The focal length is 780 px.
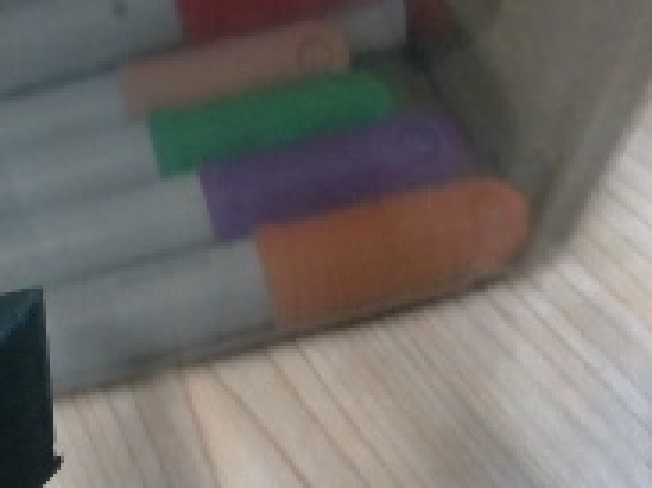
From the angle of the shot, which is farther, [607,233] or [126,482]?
[607,233]

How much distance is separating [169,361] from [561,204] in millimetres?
81

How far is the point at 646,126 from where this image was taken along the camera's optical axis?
0.170 metres

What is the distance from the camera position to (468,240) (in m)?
0.133

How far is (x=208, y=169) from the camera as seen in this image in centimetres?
13.7

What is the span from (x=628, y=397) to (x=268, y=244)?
2.53 inches

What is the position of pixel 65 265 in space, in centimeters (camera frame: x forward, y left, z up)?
(13.0, 4.5, -0.4)

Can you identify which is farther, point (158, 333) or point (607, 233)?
point (607, 233)

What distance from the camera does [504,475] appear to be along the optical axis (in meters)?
0.120

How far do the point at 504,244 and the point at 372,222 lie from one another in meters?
0.024

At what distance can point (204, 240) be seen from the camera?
0.430 feet

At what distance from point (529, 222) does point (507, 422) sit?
0.035m

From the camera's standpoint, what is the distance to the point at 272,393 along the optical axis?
130 mm

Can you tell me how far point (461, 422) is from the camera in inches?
4.96

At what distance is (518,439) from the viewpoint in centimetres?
12.4

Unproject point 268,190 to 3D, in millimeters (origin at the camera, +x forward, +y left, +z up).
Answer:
(134, 10, 9)

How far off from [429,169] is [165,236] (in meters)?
0.047

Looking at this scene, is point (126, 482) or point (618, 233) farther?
point (618, 233)

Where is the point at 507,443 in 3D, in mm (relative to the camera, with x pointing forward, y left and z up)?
(123, -29, -32)

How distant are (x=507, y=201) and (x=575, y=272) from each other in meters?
0.024

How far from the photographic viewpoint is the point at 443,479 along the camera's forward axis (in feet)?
0.393
